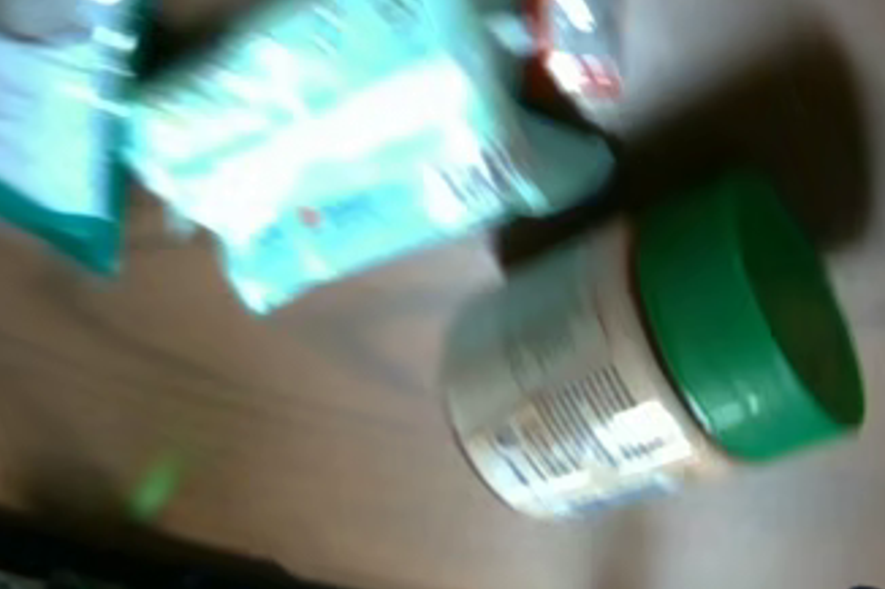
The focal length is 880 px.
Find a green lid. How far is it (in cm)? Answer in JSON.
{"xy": [739, 308], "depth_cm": 17.9}
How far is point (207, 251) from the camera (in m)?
0.29
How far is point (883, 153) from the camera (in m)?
0.21
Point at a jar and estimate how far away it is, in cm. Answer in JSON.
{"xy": [650, 370], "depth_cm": 18.9}
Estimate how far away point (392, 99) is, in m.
0.20
